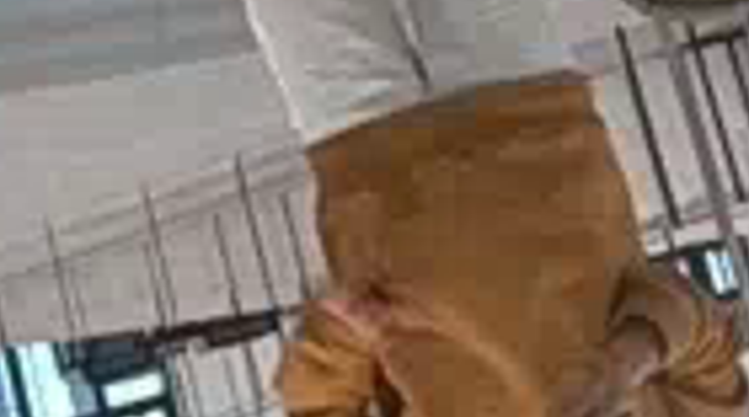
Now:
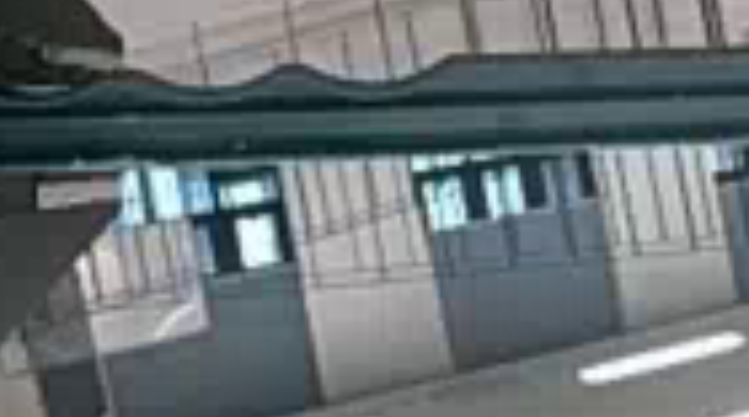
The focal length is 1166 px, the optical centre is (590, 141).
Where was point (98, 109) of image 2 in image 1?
moved
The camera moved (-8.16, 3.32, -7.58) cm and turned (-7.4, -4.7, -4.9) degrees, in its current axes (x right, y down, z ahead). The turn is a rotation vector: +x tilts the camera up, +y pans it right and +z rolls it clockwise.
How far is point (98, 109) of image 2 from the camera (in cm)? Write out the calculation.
Match in image 1: it moved, so can't triangulate
Depth by eye ≈ 16.5 cm
